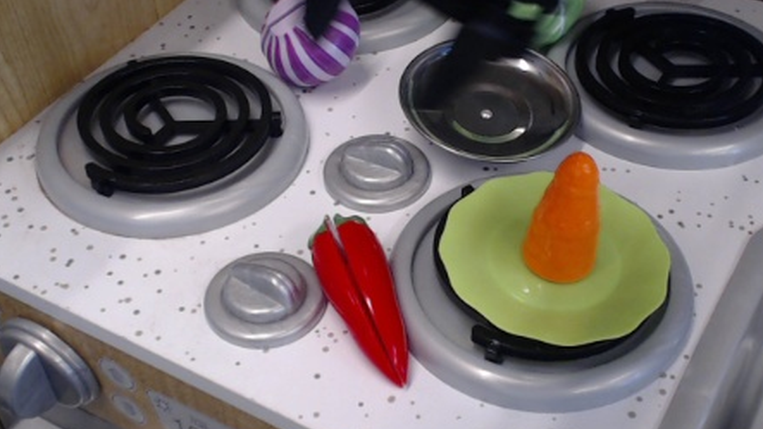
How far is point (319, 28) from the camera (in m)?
0.386
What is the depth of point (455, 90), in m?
0.381
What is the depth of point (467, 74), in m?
0.373
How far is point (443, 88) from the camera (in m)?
0.383
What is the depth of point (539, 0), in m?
0.351
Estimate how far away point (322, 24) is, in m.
0.389
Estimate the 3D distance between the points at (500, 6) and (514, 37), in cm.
1.3
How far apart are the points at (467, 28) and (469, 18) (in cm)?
0.4
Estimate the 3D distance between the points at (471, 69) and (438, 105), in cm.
2.4
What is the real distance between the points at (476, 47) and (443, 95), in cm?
2.8
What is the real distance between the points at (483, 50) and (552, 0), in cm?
3.0
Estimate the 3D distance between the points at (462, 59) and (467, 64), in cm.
0.3
